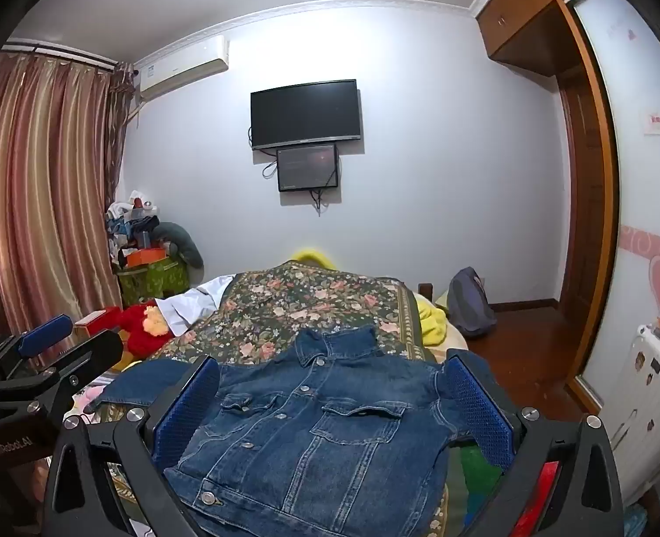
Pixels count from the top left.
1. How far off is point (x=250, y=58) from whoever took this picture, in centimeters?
Point (x=250, y=58) sits about 154.9 cm away.
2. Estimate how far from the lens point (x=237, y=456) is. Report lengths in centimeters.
25.5 cm or so.
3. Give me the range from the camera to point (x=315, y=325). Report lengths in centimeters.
Roughly 70.9 cm.
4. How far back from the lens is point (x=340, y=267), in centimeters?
Estimated at 191.8 cm.
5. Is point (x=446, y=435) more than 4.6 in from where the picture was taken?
yes
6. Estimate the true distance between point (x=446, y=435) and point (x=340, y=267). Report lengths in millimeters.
About 1650 mm.
